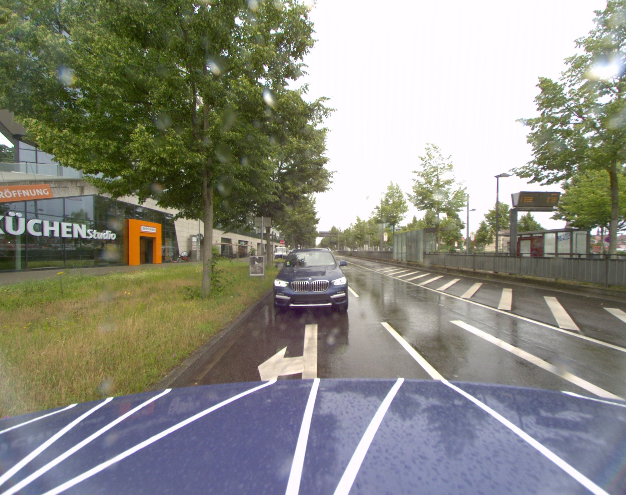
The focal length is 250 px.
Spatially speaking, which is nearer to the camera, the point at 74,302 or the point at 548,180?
the point at 74,302

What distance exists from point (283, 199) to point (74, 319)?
13084mm

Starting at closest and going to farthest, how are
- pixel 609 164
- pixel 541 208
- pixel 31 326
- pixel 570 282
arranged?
pixel 31 326 < pixel 609 164 < pixel 570 282 < pixel 541 208

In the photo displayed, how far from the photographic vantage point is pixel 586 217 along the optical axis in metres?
17.1

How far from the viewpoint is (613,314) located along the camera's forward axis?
5.85 metres

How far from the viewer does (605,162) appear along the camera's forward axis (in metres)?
6.41

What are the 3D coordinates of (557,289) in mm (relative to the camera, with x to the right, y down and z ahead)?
(8070, 1395, 7995)

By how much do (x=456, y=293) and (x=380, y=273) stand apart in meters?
7.62

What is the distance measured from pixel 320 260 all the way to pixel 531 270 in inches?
317

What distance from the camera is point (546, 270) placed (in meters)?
8.56

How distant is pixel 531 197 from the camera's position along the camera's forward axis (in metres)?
9.93

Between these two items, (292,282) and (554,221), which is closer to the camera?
(292,282)

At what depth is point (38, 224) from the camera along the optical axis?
14839mm

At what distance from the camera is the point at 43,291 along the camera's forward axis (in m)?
7.75

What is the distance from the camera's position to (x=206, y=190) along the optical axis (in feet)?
22.4

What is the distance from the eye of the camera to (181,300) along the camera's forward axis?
727 cm

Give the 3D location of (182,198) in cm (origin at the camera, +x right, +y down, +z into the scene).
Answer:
(-353, -133, 685)

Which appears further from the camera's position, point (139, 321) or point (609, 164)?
point (609, 164)

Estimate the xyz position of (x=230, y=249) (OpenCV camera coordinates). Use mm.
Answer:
(-14650, 480, 44608)

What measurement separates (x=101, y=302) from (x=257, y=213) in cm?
1102

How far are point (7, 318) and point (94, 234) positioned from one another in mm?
16630

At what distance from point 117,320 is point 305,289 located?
3724mm

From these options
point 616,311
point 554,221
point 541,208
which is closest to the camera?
point 616,311
